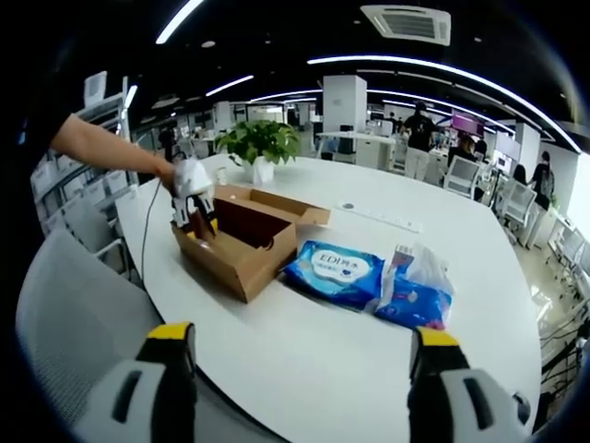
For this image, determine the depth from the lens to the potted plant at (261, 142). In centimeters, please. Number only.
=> 72.6
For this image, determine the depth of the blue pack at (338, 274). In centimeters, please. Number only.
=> 33.5
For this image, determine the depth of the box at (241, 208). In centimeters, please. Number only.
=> 45.4
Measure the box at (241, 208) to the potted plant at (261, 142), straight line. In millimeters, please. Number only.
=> 422
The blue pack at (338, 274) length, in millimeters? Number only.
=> 168
